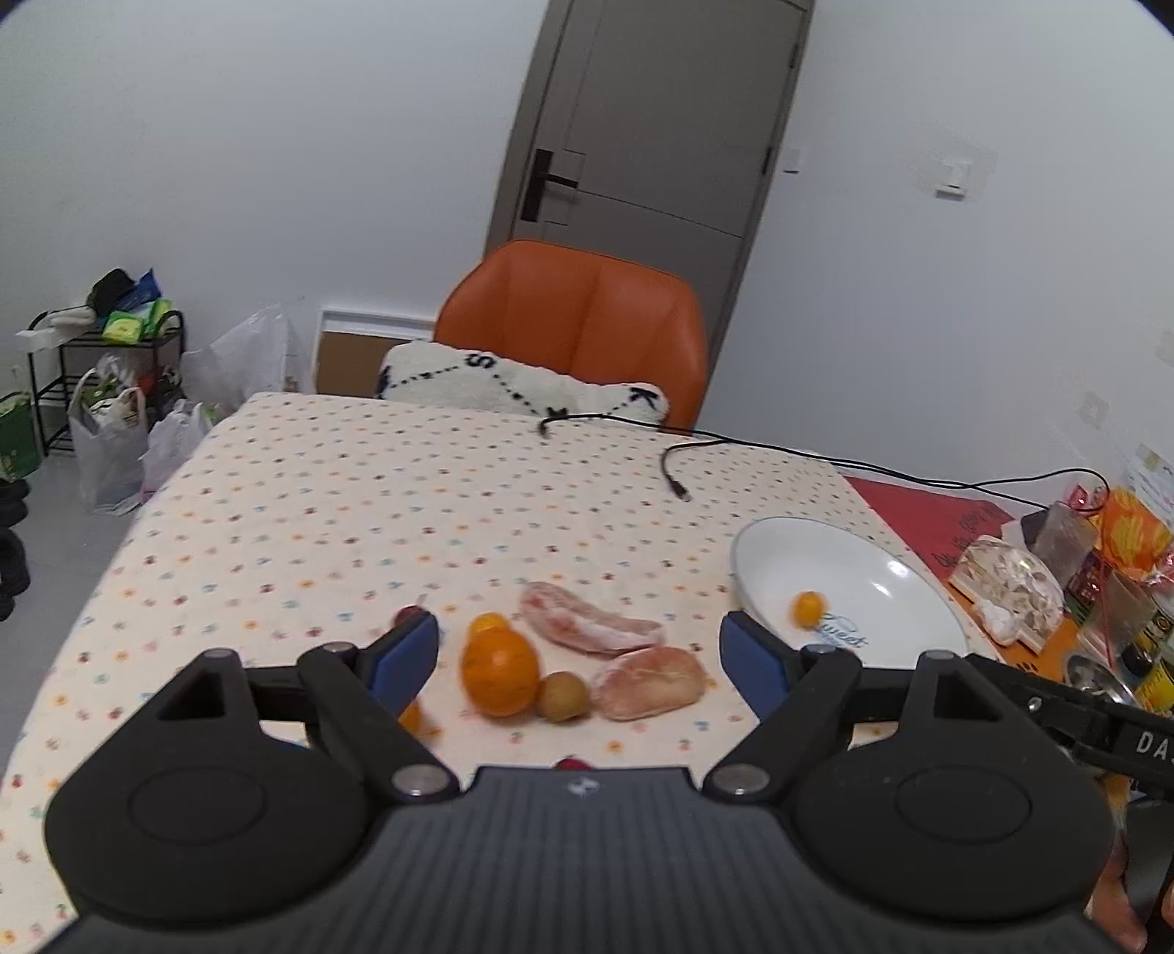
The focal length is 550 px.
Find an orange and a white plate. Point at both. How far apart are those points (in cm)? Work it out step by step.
Orange: pixel (499, 664), depth ~ 24.2 cm
White plate: pixel (882, 614), depth ~ 39.3 cm
Difference across the image ~ 28.5 cm
Depth difference = 39.3 - 24.2 = 15.1 cm
Straight-line distance = sqrt(difference across the image**2 + depth difference**2) = sqrt(28.5**2 + 15.1**2) = 32.3 cm
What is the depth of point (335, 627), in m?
0.273
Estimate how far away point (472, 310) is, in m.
0.888
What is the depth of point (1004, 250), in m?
0.782
